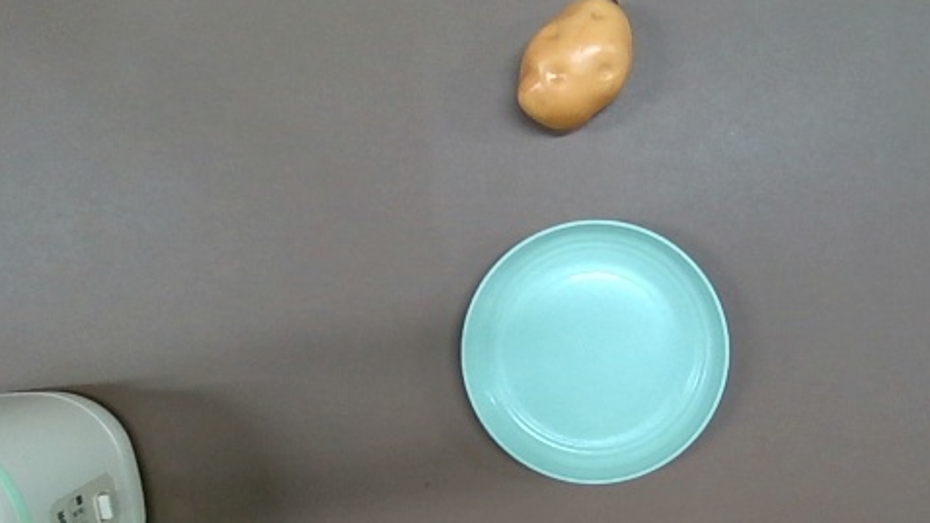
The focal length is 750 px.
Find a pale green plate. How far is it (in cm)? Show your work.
Pixel: (595, 354)
Endpoints: (461, 352), (730, 352)
Size in the image = 730 - 461 = 269 px
Physical size ~ 20.1 cm
Depth = focal length * physical size / size in the image = 750 * 20.1 / 269 = 56.0 cm
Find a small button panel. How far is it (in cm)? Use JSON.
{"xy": [90, 522], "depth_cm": 51.7}
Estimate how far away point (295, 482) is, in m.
0.603
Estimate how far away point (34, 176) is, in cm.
55.9
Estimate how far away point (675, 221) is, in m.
0.566
